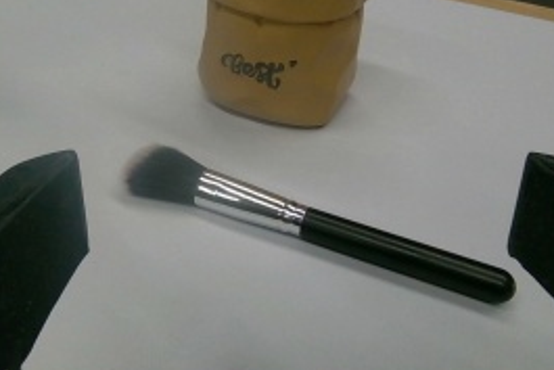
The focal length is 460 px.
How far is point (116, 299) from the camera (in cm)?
15.7
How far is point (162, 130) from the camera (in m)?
0.23
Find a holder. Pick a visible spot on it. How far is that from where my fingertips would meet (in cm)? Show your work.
Where the fingertips would meet: at (292, 176), depth: about 11.2 cm
Holder: at (285, 26), depth: about 19.7 cm
Forward = object depth - fingertip depth = 19.7 - 11.2 = 8.5 cm
Right of the fingertips: about 0.4 cm
Down from the fingertips: about -6.0 cm
Total distance = sqrt(forward^2 + right^2 + down^2) = sqrt(8.5^2 + 0.4^2 + (-6.0)^2) = 10.4 cm
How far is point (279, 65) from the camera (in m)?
0.21
